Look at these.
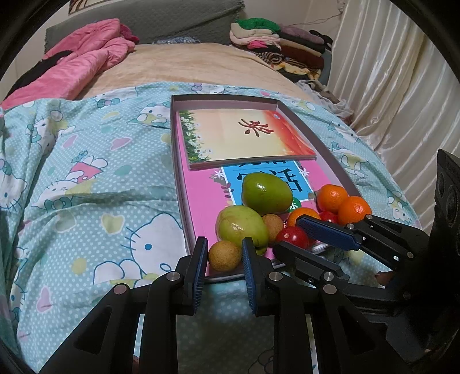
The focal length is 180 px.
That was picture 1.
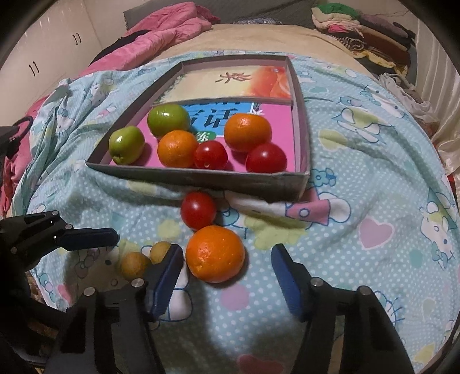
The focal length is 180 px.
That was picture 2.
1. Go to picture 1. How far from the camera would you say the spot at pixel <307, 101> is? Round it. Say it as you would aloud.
Forty-four centimetres
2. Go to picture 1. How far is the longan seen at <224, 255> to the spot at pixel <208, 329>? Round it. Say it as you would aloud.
Six centimetres
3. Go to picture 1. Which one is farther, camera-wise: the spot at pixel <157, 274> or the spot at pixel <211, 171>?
The spot at pixel <211, 171>
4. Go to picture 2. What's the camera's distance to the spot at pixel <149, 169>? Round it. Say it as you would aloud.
Thirteen centimetres
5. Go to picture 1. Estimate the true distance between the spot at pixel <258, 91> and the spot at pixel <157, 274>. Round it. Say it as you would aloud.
Forty-five centimetres
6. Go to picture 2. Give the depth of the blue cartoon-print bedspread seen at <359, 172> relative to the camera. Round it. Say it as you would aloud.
Fourteen centimetres
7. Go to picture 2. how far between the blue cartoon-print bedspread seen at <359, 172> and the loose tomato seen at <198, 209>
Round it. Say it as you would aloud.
Sixteen centimetres
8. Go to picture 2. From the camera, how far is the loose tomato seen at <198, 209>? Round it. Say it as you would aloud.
Twelve centimetres
